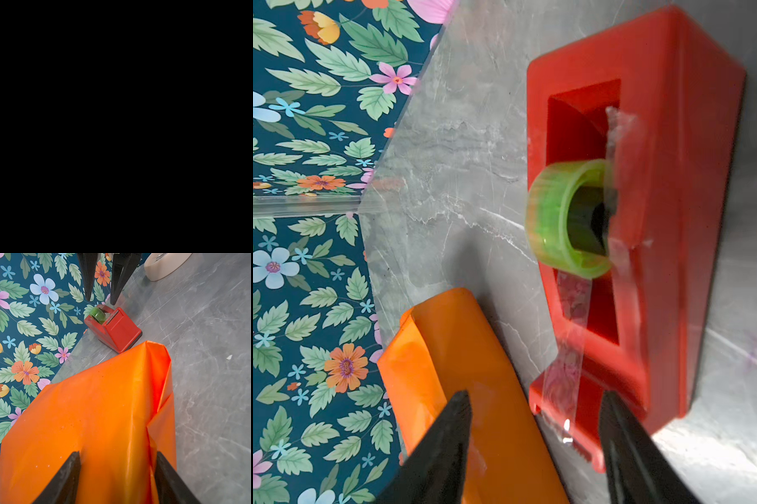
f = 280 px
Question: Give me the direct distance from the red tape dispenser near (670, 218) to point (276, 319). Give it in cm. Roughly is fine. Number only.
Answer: 85

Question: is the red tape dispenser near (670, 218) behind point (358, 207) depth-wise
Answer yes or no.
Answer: No

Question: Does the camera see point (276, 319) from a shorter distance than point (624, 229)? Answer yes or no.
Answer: No

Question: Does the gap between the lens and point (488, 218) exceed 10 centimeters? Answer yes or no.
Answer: Yes

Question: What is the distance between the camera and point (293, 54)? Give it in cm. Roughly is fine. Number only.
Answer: 34

